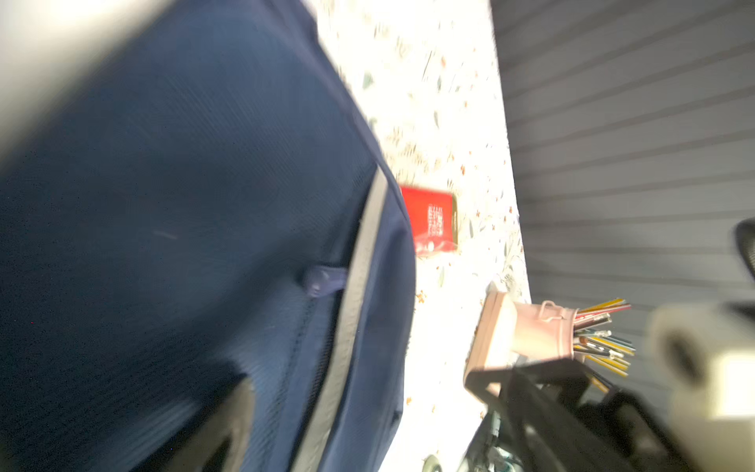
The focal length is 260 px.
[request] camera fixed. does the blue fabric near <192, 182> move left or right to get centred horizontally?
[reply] right
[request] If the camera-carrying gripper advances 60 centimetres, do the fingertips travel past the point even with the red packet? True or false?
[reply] true
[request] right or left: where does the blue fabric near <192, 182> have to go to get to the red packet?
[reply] right
